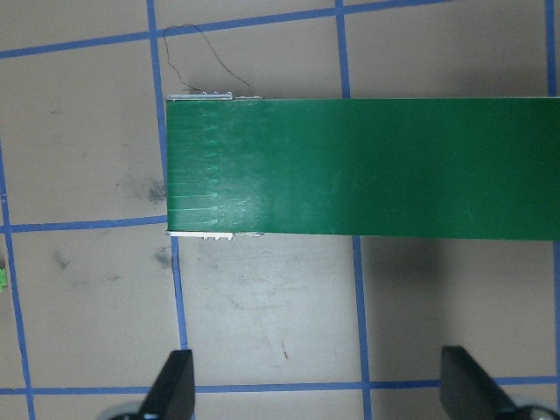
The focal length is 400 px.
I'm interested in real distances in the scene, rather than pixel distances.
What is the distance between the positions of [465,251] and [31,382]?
2.079 feet

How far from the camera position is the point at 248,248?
53.8 centimetres

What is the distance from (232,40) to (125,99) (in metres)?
0.163

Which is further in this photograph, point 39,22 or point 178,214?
point 39,22

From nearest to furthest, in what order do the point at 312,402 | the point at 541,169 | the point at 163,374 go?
the point at 163,374, the point at 541,169, the point at 312,402

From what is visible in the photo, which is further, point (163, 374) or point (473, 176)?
point (473, 176)

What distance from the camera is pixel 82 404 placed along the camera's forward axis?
58.1 centimetres

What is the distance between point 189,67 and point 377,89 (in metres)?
0.244

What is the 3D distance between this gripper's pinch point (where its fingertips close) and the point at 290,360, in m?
0.409

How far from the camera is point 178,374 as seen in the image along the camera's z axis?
0.126 metres

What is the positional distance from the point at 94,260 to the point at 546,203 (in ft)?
1.853

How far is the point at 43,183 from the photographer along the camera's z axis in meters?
0.563

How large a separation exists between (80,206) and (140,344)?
20.9 cm

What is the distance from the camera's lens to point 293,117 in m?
0.452

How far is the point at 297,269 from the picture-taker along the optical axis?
0.533 meters

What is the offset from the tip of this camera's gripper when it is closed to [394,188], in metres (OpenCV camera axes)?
(0.109, -0.081, 0.284)

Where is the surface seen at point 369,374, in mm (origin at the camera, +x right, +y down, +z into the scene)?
(113, 217, 532)

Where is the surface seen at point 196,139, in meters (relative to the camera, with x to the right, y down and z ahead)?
(-0.100, -0.080, 0.465)

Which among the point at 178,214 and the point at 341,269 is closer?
the point at 178,214

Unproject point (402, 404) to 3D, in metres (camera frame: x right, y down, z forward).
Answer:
(0.155, 0.256, 0.530)

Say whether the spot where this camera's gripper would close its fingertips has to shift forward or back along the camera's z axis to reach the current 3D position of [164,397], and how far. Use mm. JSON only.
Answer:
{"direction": "back", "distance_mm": 47}

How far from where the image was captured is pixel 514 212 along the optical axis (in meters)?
0.432

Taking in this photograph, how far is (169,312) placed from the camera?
1.826 feet

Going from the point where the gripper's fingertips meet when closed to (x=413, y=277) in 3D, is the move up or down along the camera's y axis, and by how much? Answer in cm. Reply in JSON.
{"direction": "down", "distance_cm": 2.9}

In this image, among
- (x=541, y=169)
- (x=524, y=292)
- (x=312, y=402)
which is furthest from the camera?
(x=312, y=402)

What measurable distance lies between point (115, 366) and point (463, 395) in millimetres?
558

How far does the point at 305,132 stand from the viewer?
0.452m
